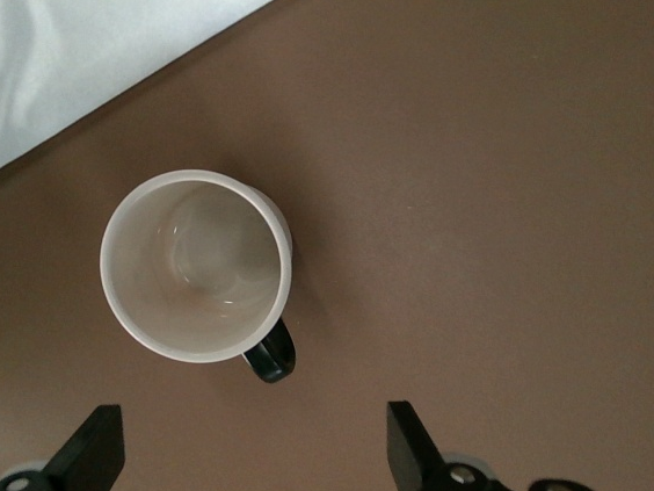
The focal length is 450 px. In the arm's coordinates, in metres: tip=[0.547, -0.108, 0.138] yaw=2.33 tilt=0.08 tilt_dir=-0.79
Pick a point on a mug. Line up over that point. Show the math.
Mug: at (196, 265)
Spot straight below the gripper: (275, 339)
Offset right in the picture ≈ -0.060 m
Offset up in the picture ≈ 0.030 m
Picture right, in the arm's axes = (cos(yaw), sin(yaw)) = (cos(2.33), sin(2.33)) = (-0.688, 0.725)
Picture up, in the arm's axes = (-sin(yaw), cos(yaw)) = (-0.725, -0.688)
Move = offset right × picture right + offset up × picture up = -0.060 × (-0.688, 0.725) + 0.030 × (-0.725, -0.688) = (0.020, -0.064) m
Goal = tip + move = (0.547, -0.108) + (0.020, -0.064) = (0.567, -0.172) m
Length of the move = √(0.020² + (-0.064)²) = 0.067 m
Already lined up (within 0.02 m)? 0.067 ≥ 0.02, so no
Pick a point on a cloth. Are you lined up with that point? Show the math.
Cloth: at (29, 70)
Spot straight below the gripper: (275, 339)
Offset right in the picture ≈ -0.168 m
Offset up in the picture ≈ 0.162 m
Picture right, in the arm's axes = (cos(yaw), sin(yaw)) = (cos(2.33), sin(2.33)) = (-0.688, 0.725)
Picture up, in the arm's axes = (-sin(yaw), cos(yaw)) = (-0.725, -0.688)
Move = offset right × picture right + offset up × picture up = -0.168 × (-0.688, 0.725) + 0.162 × (-0.725, -0.688) = (-0.002, -0.233) m
Goal = tip + move = (0.547, -0.108) + (-0.002, -0.233) = (0.545, -0.341) m
Length of the move = √((-0.002)² + (-0.233)²) = 0.233 m
Lined up (within 0.02 m)? 0.233 ≥ 0.02, so no
